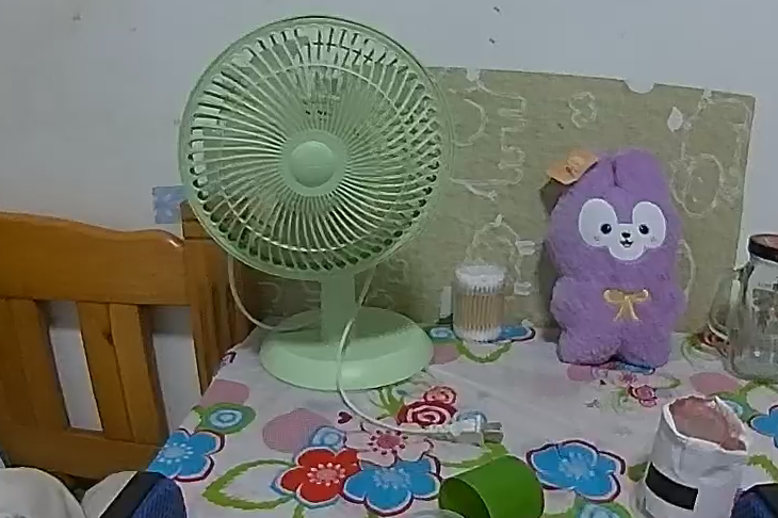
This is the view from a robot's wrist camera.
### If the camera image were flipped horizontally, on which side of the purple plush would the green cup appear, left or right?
Right.

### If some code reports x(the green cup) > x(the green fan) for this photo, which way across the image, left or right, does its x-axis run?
Right.

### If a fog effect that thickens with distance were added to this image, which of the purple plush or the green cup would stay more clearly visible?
The green cup.

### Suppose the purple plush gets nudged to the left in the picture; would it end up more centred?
Yes.

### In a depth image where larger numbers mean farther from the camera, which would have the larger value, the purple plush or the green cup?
The purple plush.

